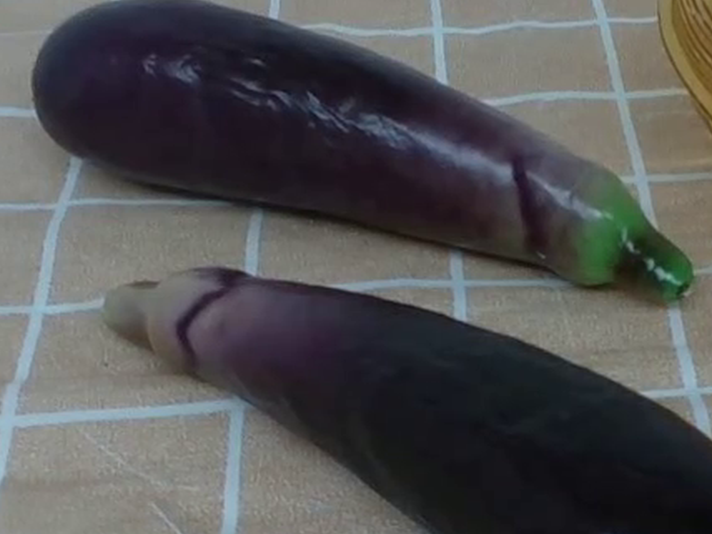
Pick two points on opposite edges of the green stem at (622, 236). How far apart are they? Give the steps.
Actual size ≈ 2.1 cm
Edge pixels: (588, 229), (681, 249)
Size in the image = √((681 − 588)² + (249 − 229)²) = 95 px
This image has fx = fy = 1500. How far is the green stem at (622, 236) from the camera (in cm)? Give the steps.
Depth = focal length × actual size ÷ size in the image = 1500 × 2.1 ÷ 95 = 33.2 cm
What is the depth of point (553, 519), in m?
0.252
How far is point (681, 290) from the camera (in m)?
0.334
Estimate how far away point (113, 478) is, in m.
0.302
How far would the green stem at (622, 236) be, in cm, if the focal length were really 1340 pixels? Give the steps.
Depth = focal length × actual size ÷ size in the image = 1340 × 2.1 ÷ 95 = 29.6 cm
